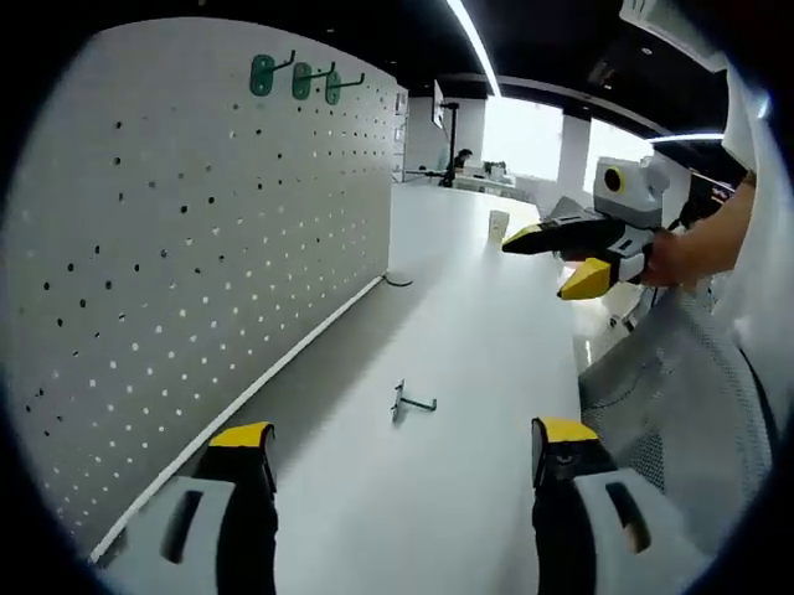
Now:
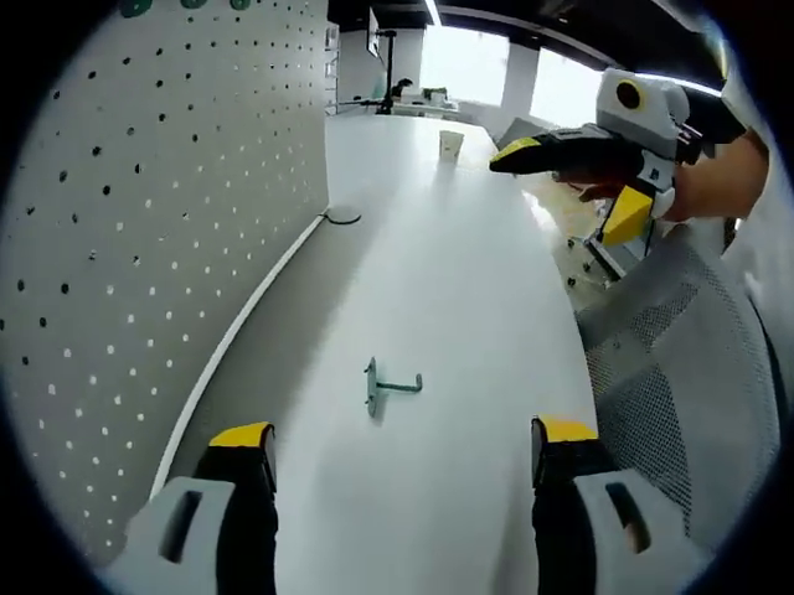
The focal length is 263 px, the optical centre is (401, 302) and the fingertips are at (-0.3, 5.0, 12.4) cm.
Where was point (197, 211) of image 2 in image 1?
[277, 263]
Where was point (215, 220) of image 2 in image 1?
[289, 272]
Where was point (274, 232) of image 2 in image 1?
[334, 289]
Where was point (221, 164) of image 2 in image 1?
[300, 230]
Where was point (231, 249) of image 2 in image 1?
[296, 297]
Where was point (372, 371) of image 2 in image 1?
[401, 389]
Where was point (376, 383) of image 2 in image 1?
[400, 398]
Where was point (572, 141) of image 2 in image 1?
[571, 225]
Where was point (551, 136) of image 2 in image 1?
[553, 223]
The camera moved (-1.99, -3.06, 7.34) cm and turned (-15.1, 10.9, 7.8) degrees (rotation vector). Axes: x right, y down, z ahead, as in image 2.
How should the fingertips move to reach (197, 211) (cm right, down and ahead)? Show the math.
In image 1: (277, 263)
Lens distortion: too large to triangulate
Depth ≈ 14.4 cm
Right of the camera ≈ -15.2 cm
Down from the camera ≈ -6.8 cm
From the fingertips = (right, down, depth) - fingertips = (-15.2, -6.8, 14.4) - (-0.3, 5.0, 12.4) = (-14.9, -11.8, 2.0) cm
If I closed now, would that point be between the fingertips? no
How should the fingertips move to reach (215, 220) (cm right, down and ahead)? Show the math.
In image 1: (289, 272)
Lens distortion: too large to triangulate
Depth ≈ 16.6 cm
Right of the camera ≈ -15.1 cm
Down from the camera ≈ -6.7 cm
From the fingertips = (right, down, depth) - fingertips = (-15.1, -6.7, 16.6) - (-0.3, 5.0, 12.4) = (-14.8, -11.7, 4.2) cm
If I closed now, would that point be between the fingertips? no
